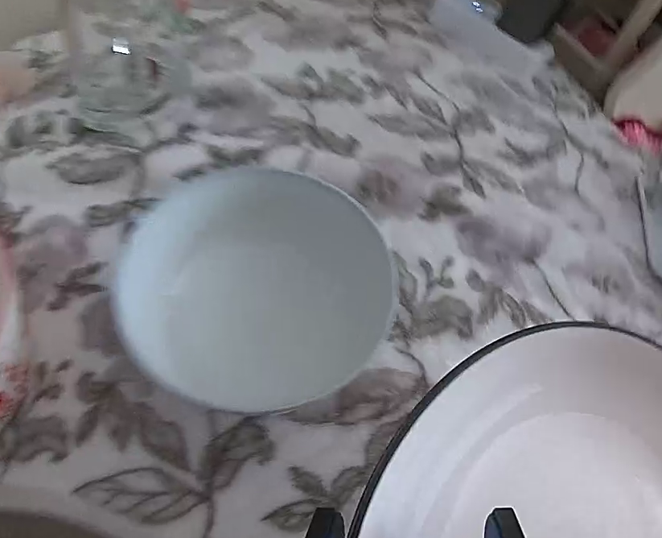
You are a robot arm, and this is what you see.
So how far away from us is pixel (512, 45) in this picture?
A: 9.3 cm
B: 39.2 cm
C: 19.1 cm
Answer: B
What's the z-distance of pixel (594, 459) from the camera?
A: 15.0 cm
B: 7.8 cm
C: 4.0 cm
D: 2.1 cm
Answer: A
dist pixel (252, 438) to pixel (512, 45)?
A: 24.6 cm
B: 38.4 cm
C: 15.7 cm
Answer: B
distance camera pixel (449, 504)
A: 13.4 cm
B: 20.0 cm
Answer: A
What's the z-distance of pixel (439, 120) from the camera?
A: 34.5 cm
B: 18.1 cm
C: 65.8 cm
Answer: A
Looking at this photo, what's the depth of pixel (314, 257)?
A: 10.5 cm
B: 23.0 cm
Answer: B
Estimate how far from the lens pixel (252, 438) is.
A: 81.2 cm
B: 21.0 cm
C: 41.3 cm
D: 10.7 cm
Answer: B
